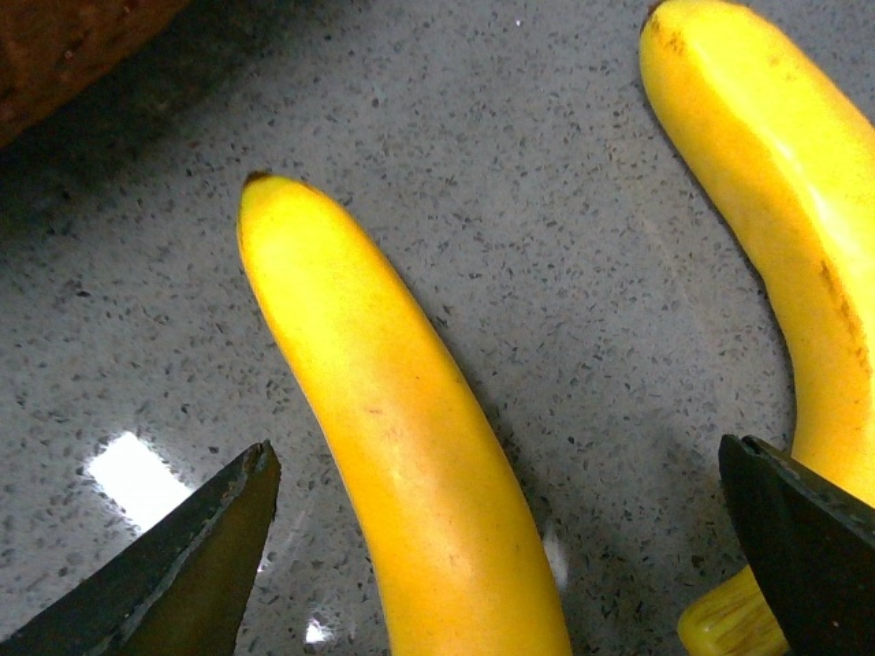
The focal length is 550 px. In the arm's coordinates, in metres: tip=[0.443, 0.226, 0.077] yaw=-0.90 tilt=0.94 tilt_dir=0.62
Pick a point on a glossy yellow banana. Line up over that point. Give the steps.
Glossy yellow banana: pixel (384, 412)
Where the gripper would land: (475, 463)
Gap right in the image ~ -0.018 m
Gap up in the image ~ 0.010 m
Image right, in the arm's axes = (cos(yaw), sin(yaw)) = (cos(-0.90), sin(-0.90)) = (0.622, -0.783)
Image up, in the arm's axes = (-sin(yaw), cos(yaw)) = (0.783, 0.622)
Move = gap right * image right + gap up * image up = -0.018 * (0.622, -0.783) + 0.010 * (0.783, 0.622) = (-0.003, 0.020) m
Goal = tip + move = (0.443, 0.226) + (-0.003, 0.020) = (0.440, 0.246) m
Distance to move = sqrt((-0.003)**2 + 0.020**2) = 0.02022 m
Lined up before moving (within 0.02 m)? 0.02022 >= 0.02, so no
